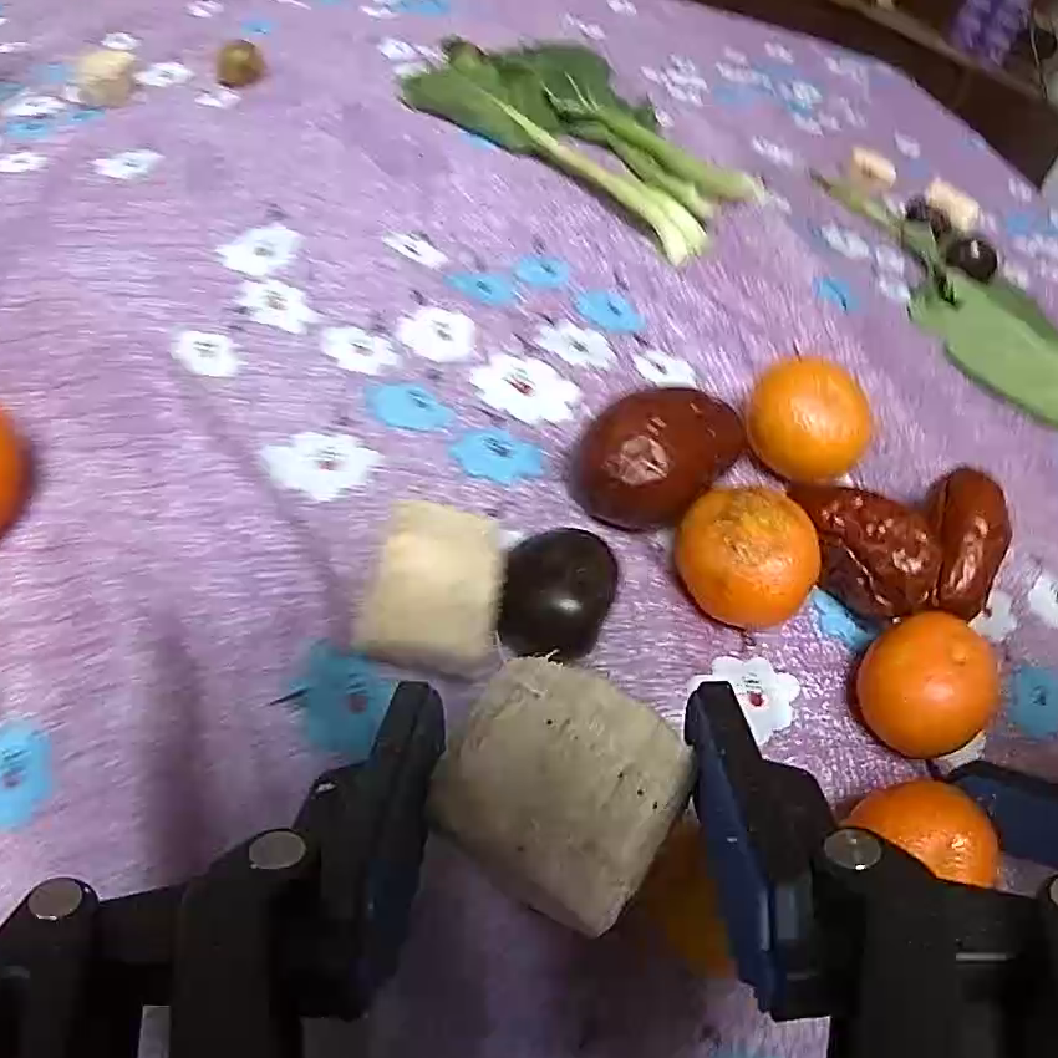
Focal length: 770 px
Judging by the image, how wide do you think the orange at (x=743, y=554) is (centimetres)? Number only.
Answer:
3.3
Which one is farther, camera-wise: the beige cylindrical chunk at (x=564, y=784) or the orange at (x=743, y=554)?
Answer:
orange
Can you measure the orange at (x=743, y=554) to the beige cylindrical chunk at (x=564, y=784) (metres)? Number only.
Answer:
0.075
